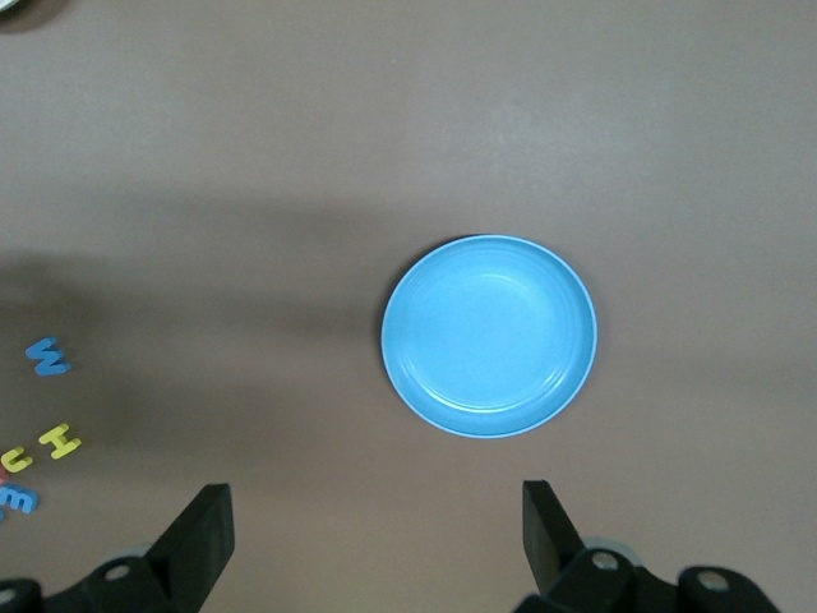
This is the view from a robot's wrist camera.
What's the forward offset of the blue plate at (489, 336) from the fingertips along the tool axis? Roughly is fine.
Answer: 31 centimeters
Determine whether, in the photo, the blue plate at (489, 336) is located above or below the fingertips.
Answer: above
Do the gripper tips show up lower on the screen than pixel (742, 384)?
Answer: yes
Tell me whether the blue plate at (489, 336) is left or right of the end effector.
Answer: right
